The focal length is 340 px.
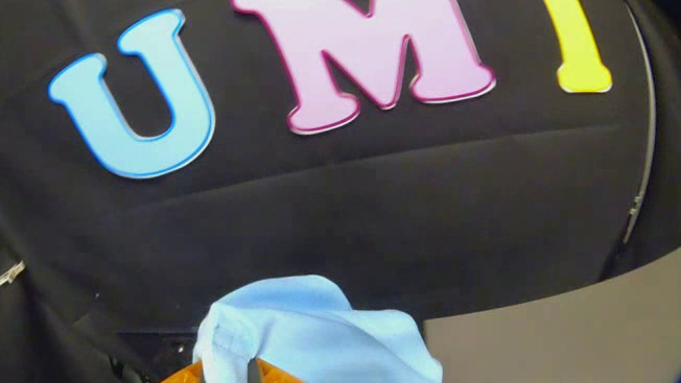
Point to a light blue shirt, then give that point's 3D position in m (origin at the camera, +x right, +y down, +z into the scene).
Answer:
(324, 352), at (-0.003, 0.083, 0.141)

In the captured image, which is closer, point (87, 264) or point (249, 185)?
point (249, 185)

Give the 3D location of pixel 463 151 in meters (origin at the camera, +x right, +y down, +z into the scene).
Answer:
(0.230, -0.085, 0.600)

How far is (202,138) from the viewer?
22.53 inches

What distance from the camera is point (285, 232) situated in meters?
0.677

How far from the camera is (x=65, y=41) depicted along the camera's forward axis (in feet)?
1.462

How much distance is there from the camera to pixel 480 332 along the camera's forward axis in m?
0.279

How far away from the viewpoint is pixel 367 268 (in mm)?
729

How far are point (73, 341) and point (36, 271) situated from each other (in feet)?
1.082

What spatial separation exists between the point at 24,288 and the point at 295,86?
1.033 metres

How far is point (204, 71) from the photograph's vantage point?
51.4cm

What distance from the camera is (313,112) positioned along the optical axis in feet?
1.844

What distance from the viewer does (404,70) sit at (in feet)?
1.742

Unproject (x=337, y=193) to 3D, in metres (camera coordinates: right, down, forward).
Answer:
(-0.004, 0.004, 0.639)

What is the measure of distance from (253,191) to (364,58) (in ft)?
1.124

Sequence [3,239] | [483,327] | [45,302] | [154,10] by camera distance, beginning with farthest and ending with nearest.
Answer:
1. [45,302]
2. [3,239]
3. [154,10]
4. [483,327]

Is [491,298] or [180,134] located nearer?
[180,134]

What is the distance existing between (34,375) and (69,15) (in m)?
1.186
